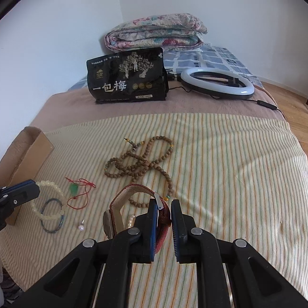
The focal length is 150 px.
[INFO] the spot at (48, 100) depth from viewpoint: 0.562 m.
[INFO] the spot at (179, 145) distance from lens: 0.263 m.
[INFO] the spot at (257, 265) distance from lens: 0.040 m.
